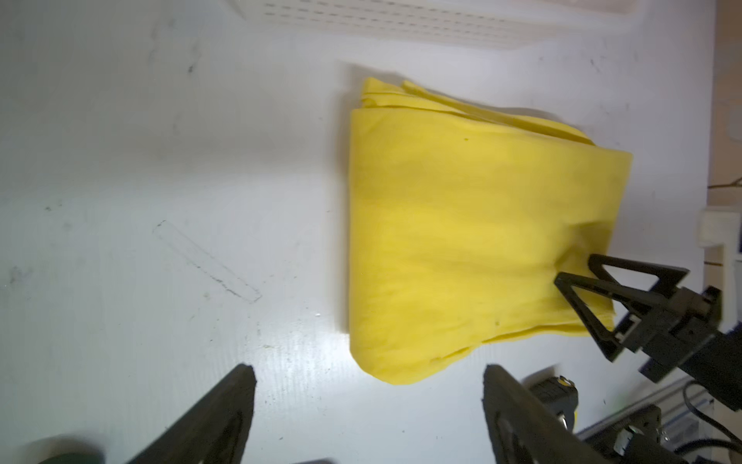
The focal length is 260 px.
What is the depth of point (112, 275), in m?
0.18
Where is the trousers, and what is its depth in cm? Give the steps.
Position in the image: (462, 241)
Endpoints: (431, 375), (498, 112)
Span in the image = sqrt((498 - 431)^2 + (375 - 112)^2) = 271 px
Physical span ≈ 26.6 cm
Distance = focal length * physical span / span in the image = 260 * 26.6 / 271 = 25.5 cm
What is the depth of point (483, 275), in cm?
26.4
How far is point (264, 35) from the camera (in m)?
0.21
